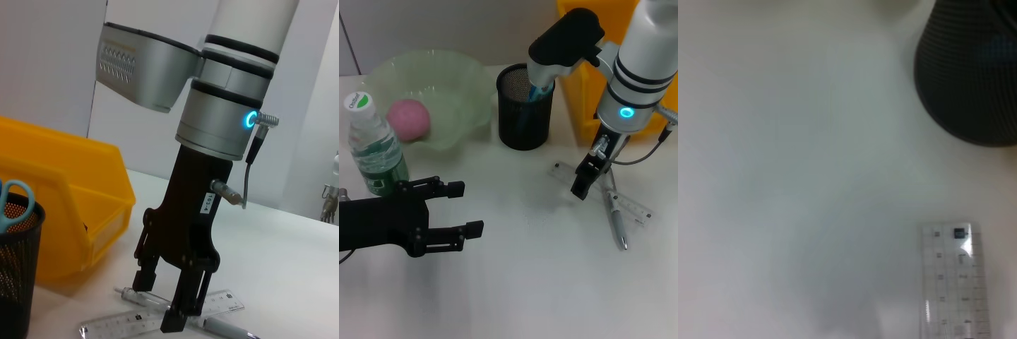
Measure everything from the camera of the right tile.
Input: Please estimate how far the surface at (x=717, y=16) lies from the pen holder at (x=988, y=98). (in millimetres)
Output: approx. 142 millimeters
Input: Please estimate how far the surface at (x=686, y=243) lies from the surface at (x=697, y=107). (in millimetres)
Output: approx. 66 millimeters
Input: Please estimate how far the surface at (x=891, y=212) lies from the surface at (x=795, y=305). (in millimetres)
Output: approx. 62 millimeters
Input: Please estimate how far the surface at (x=881, y=133) lies from the surface at (x=804, y=320). (in millimetres)
Output: approx. 95 millimeters
Input: What's the z-distance of the surface at (x=795, y=305) from the camera (millimetres)?
Output: approx. 200 millimeters
Input: Is the pen holder at (x=988, y=98) more remote from the camera than the surface at (x=804, y=320)? True or false?
Output: false
Input: Depth to the surface at (x=881, y=133), please. (in millimetres)
Output: approx. 211 millimeters
Input: what is distance of the surface at (x=686, y=243) to the camera
(in millimetres)
Output: approx. 204 millimeters
